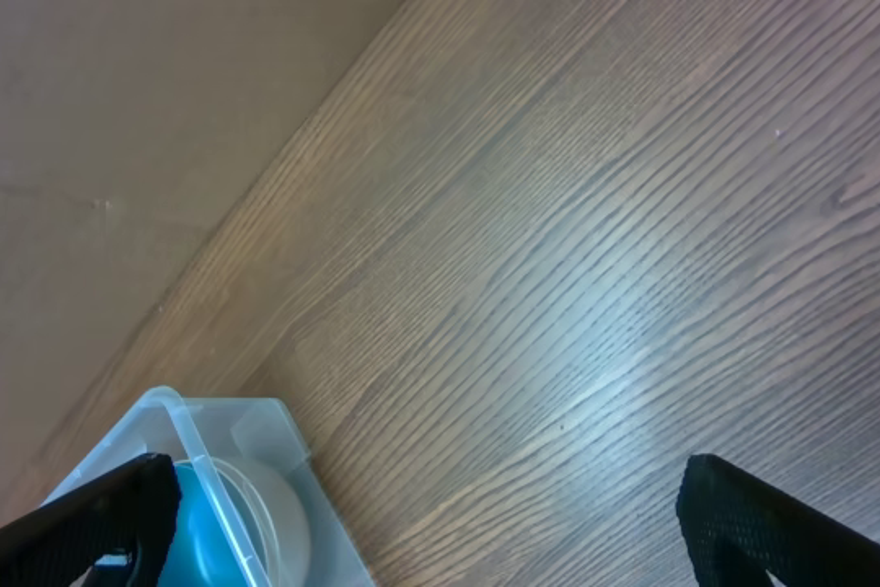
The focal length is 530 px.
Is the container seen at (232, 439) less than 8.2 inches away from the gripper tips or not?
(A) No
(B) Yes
A
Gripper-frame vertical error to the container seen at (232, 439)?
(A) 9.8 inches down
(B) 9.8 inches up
A
